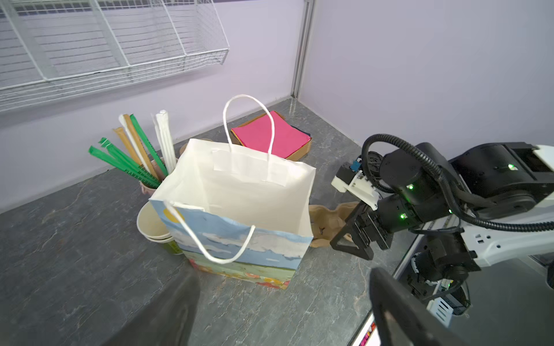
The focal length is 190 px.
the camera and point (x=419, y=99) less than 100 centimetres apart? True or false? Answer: true
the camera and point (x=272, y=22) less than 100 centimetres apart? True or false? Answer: true
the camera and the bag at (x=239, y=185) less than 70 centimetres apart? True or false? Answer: true
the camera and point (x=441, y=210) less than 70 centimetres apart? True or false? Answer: true
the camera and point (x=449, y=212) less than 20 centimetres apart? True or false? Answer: false
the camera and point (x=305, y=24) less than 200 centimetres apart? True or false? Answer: true
